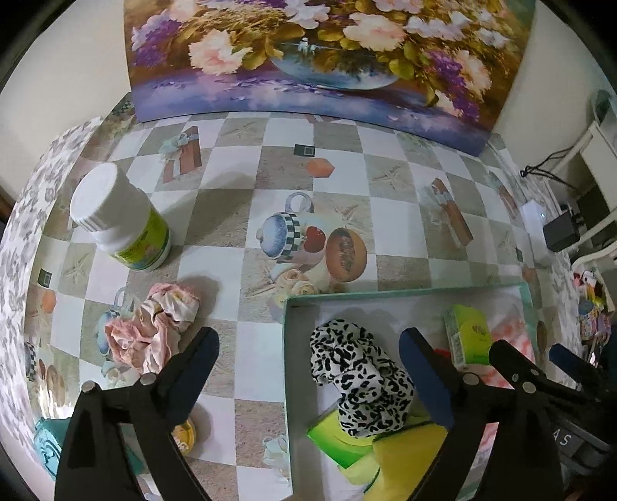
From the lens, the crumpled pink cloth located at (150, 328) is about 15 centimetres away.
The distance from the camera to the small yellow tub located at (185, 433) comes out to 13 centimetres.
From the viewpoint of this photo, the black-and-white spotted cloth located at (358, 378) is 14 centimetres away.
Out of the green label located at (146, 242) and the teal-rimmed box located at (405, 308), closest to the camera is the green label.
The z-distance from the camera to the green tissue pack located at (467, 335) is 16 centimetres.
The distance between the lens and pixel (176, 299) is 17 centimetres.
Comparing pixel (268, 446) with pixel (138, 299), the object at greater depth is pixel (138, 299).
